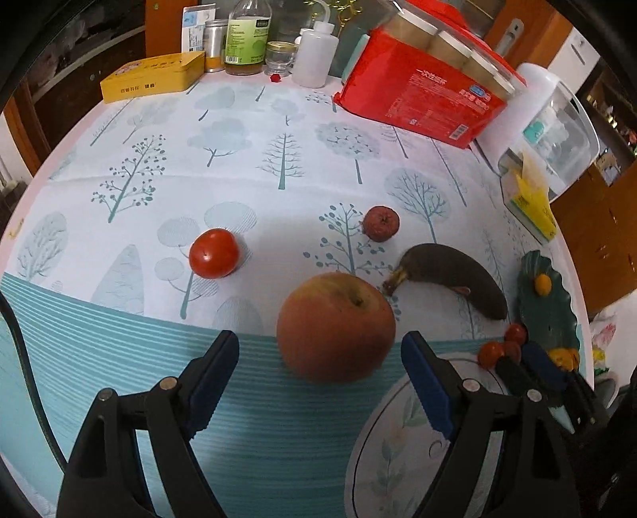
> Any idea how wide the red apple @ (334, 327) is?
Probably around 6.6 cm.
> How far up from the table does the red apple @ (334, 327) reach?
I'd say 5.6 cm.
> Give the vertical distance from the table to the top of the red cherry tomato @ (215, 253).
Its top is 2.8 cm up.
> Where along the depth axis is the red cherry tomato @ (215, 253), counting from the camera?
Roughly 14.8 cm from the viewpoint.
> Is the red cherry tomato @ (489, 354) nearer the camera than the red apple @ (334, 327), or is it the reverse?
The red apple is the nearer one.
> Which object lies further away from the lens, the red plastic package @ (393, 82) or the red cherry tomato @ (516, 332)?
That would be the red plastic package.
